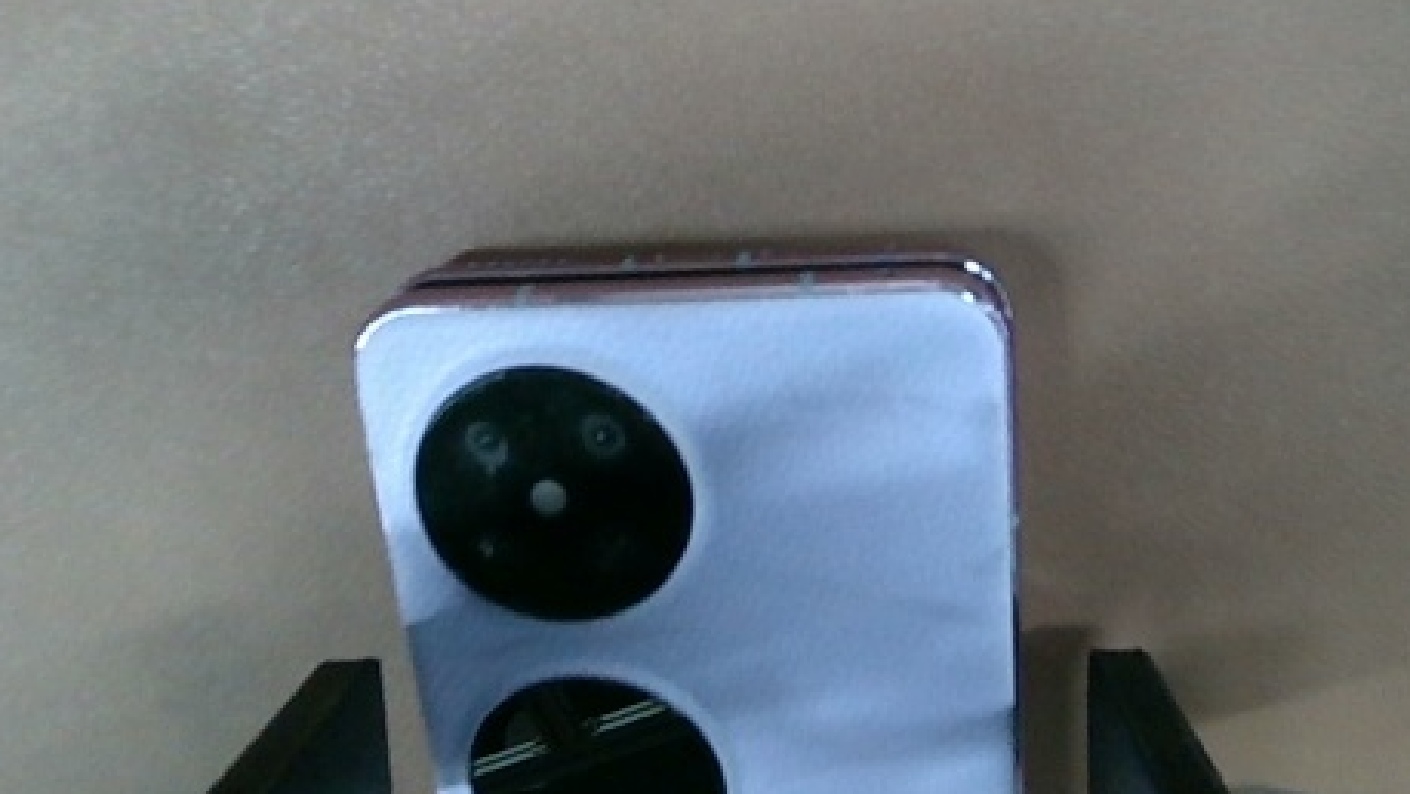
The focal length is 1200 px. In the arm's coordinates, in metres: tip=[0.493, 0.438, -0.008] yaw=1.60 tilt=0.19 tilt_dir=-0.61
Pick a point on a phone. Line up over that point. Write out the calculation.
Phone: pixel (697, 490)
Going straight down, the gripper lands at: (738, 675)
Gap right in the picture ≈ 0.001 m
Gap up in the picture ≈ 0.041 m
Picture right, in the arm's axes = (cos(yaw), sin(yaw)) = (cos(1.60), sin(1.60)) = (-0.029, 1.000)
Picture up, in the arm's axes = (-sin(yaw), cos(yaw)) = (-1.000, -0.029)
Move = gap right × picture right + gap up × picture up = 0.001 × (-0.029, 1.000) + 0.041 × (-1.000, -0.029) = (-0.041, 0.000) m
Goal = tip + move = (0.493, 0.438) + (-0.041, 0.000) = (0.452, 0.438) m
Distance to move = √((-0.041)² + 0.000²) = 0.041 m
Lined up to begin with (within 0.02 m)? 0.041 ≥ 0.02, so no
